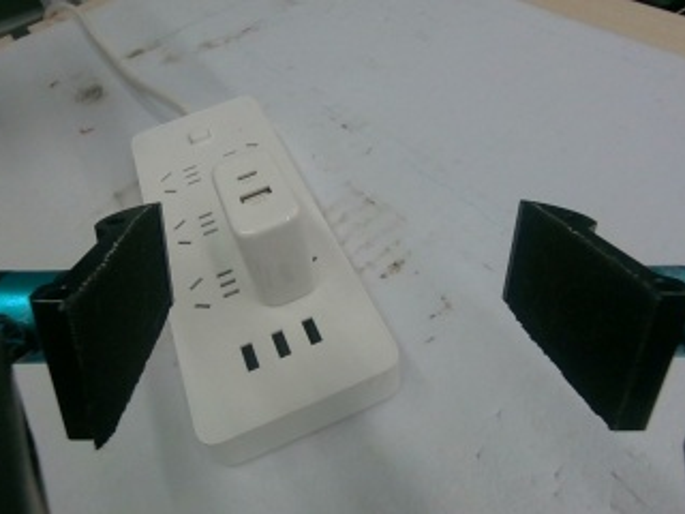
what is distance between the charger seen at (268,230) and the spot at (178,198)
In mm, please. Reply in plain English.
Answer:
The estimated distance from the spot at (178,198) to the charger seen at (268,230) is 106 mm.
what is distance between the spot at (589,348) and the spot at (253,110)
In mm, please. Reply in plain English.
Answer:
The estimated distance from the spot at (253,110) to the spot at (589,348) is 256 mm.
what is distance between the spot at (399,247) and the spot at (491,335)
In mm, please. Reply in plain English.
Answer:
The estimated distance from the spot at (491,335) to the spot at (399,247) is 66 mm.
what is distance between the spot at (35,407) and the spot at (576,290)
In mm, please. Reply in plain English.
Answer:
The estimated distance from the spot at (576,290) to the spot at (35,407) is 240 mm.
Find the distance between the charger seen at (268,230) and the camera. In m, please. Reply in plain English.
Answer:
The charger seen at (268,230) appears at a camera distance of 0.170 m.
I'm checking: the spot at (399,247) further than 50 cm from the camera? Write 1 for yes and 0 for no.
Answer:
0
